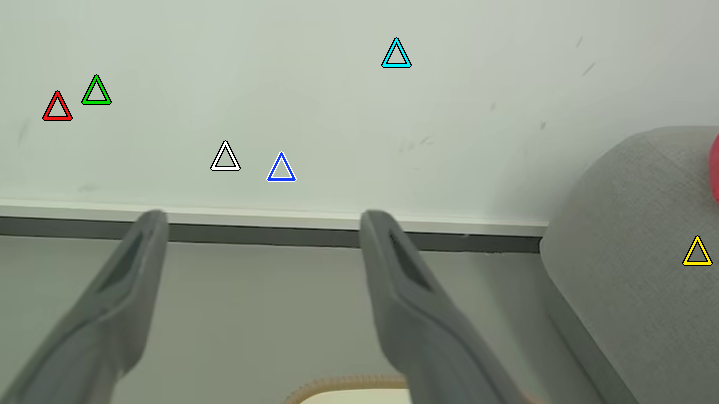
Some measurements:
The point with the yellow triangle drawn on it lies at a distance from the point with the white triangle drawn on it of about 21.6 inches.
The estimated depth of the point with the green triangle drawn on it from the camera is 22.4 inches.
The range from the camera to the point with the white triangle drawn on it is 26.4 inches.
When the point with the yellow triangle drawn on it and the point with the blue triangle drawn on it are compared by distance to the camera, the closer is the point with the yellow triangle drawn on it.
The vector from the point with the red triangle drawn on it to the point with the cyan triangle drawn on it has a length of 17.7 inches.
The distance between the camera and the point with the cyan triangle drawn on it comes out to 25.6 inches.
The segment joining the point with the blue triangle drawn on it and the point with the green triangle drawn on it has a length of 10.8 inches.
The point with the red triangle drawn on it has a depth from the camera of 22.3 inches.
